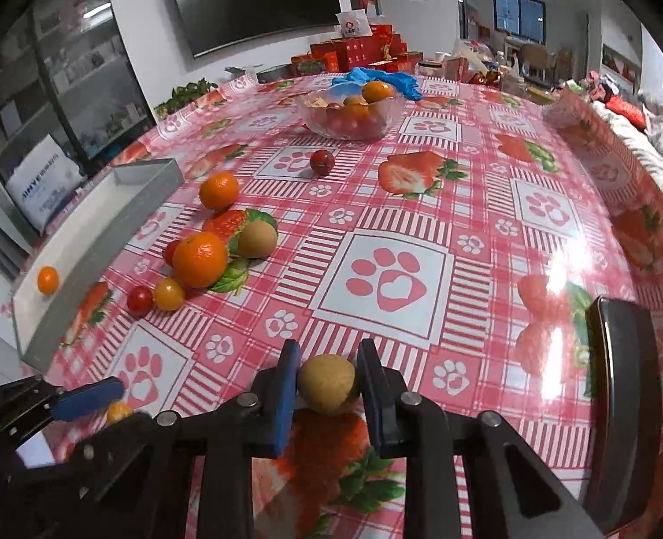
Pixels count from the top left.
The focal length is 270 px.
The distance from the spot at pixel (142, 268) to the round brown fruit at pixel (327, 384) is 20.7 cm.
Along the camera's viewing axis, the round brown fruit at pixel (327, 384) is 9.8 cm out.
Straight-line distance, the spot at pixel (353, 333) to the spot at pixel (422, 417): 7.6 cm.
Comparing the spot at pixel (142, 268) and the spot at pixel (190, 113), the more distant object is the spot at pixel (190, 113).
The spot at pixel (353, 333) has a depth from the camera of 14.1 cm.
Given the spot at pixel (333, 447) and the spot at pixel (422, 417), the farther one from the lens is the spot at pixel (333, 447).
The camera is separated from the spot at pixel (226, 128) by 39.5 cm.
